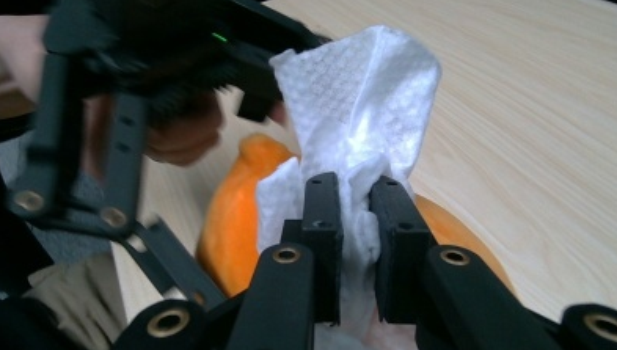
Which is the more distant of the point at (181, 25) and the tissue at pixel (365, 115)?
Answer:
The point at (181, 25).
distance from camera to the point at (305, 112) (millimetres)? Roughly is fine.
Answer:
Around 116 millimetres.
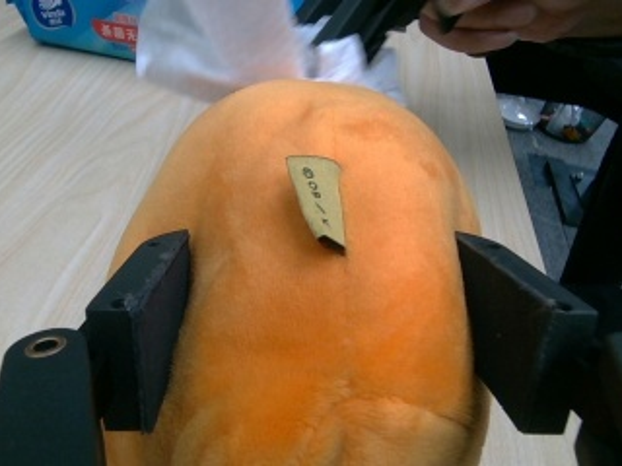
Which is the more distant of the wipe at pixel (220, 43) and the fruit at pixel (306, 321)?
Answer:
The wipe.
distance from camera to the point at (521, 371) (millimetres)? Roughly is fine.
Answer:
Around 69 millimetres.
